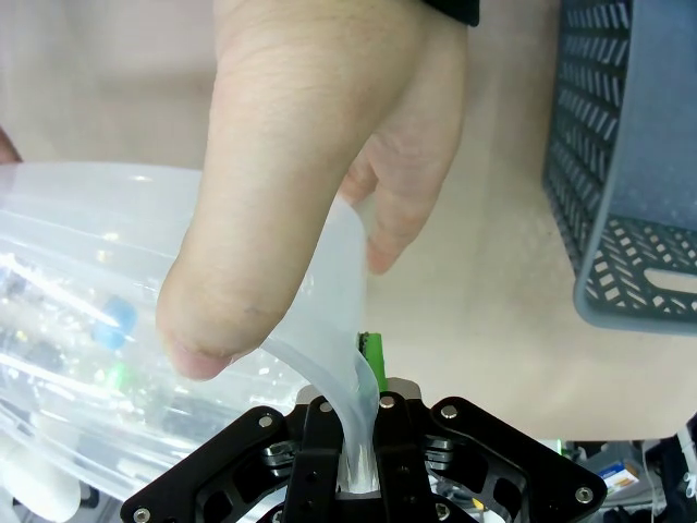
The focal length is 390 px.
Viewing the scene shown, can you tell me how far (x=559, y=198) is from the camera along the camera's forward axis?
0.686 ft

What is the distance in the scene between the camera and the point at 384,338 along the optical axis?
14.27 inches

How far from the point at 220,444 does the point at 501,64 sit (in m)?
0.251

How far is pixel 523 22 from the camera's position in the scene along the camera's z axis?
196 millimetres

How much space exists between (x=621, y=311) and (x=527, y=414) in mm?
275

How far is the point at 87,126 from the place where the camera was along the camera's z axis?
0.962 feet

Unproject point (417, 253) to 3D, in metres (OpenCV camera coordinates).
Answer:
(0.053, -0.013, 0.305)

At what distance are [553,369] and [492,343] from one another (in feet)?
0.257

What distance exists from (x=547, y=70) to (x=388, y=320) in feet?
0.794

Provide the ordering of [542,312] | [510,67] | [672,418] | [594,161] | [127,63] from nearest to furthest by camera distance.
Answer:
[594,161], [510,67], [127,63], [542,312], [672,418]

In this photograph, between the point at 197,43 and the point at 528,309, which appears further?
the point at 528,309

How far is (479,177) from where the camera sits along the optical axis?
26.2 centimetres

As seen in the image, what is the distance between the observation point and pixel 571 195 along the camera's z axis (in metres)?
0.186

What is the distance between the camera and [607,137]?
136 mm

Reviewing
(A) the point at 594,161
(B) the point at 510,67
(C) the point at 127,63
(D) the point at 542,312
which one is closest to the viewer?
(A) the point at 594,161

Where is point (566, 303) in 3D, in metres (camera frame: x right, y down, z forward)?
(0.187, 0.029, 0.305)

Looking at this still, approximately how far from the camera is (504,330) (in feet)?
1.093

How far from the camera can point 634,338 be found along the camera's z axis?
311 mm

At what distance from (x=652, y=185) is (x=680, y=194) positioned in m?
0.030

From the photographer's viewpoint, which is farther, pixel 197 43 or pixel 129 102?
pixel 129 102

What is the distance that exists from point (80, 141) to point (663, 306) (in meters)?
0.471

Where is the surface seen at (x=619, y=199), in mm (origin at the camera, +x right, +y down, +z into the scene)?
(201, -52, 244)

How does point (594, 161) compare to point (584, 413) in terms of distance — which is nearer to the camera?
point (594, 161)
